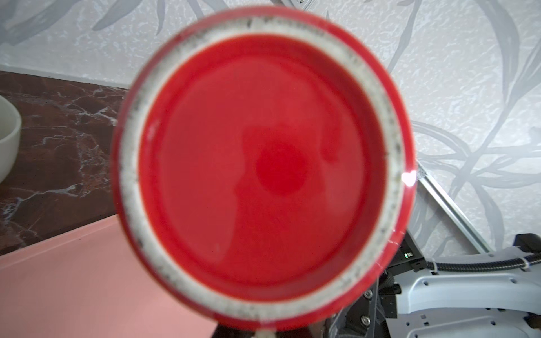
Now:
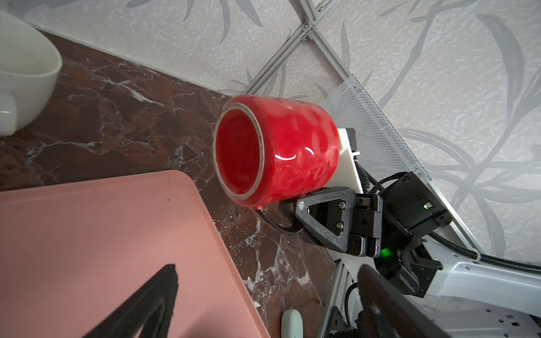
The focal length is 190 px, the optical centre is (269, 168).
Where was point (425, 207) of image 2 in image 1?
moved
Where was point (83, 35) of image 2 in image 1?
[53, 67]
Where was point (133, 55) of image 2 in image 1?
[109, 77]
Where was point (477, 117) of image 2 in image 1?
[471, 103]
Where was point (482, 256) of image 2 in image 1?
moved
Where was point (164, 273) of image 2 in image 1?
on the gripper
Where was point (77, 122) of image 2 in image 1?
[54, 167]
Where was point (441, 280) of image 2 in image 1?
moved
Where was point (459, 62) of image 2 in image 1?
[450, 46]
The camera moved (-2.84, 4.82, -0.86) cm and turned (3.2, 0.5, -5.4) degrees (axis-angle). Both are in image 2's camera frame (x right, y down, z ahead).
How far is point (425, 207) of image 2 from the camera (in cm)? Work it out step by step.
Same point in image 1: it moved, so can't triangulate
Estimated depth ≈ 23.6 cm
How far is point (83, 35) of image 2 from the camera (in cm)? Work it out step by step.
Same point in image 1: (53, 67)
Lens distortion: small, but non-square pixels can throw off triangulation
Estimated depth ≈ 37.9 cm
